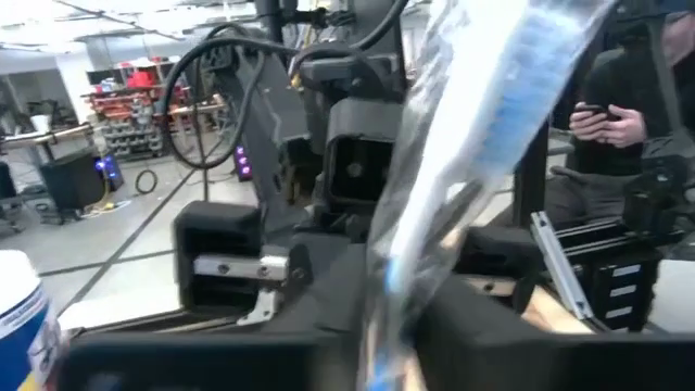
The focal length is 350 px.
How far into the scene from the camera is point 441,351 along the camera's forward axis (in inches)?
2.86

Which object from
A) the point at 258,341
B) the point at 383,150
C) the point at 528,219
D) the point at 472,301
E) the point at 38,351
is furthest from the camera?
the point at 528,219

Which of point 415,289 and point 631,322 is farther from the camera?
point 631,322

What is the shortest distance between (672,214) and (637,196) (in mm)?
70

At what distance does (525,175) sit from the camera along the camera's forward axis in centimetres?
57.7

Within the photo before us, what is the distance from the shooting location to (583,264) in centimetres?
70.5

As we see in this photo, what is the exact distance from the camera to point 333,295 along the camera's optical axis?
7.3cm

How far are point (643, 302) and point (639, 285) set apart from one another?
4.9 cm

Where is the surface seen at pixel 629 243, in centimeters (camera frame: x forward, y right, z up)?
(70.3, 56.2, -9.1)

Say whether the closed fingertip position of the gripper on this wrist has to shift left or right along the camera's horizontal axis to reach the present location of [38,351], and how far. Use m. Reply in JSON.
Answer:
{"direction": "left", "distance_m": 0.346}

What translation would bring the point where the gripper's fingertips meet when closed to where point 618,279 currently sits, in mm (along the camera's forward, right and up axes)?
(602, 537, -146)

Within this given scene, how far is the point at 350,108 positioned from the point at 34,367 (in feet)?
1.48

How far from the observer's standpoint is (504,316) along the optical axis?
64 mm

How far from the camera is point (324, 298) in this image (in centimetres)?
7.1

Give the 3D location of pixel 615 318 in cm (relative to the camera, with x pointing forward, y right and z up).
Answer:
(74.0, 56.2, -25.5)

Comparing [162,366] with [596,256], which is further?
[596,256]

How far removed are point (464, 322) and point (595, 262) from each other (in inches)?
31.51

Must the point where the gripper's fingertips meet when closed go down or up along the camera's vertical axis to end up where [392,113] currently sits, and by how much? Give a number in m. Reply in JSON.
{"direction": "up", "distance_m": 0.065}

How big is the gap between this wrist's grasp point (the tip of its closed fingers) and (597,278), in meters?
0.78

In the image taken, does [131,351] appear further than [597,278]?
No

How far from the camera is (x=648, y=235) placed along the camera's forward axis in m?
0.70

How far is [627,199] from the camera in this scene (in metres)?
0.72

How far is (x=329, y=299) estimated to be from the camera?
7.1 centimetres

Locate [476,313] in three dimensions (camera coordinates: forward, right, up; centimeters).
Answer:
(6.5, 2.3, -2.1)

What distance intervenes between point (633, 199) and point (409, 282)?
845 mm

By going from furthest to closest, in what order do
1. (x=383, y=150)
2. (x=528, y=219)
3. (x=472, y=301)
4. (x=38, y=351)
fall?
(x=528, y=219) → (x=38, y=351) → (x=383, y=150) → (x=472, y=301)
